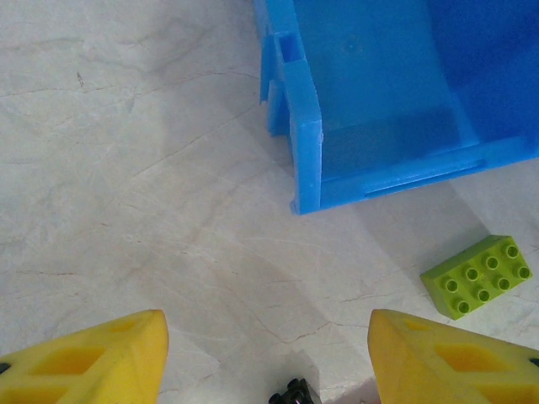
> What is the length of the green lego at its widest or tallest, whichever is longer, in mm?
about 64 millimeters
> Tell me the distance from the viewpoint to the green lego. Use mm.
about 222 millimeters
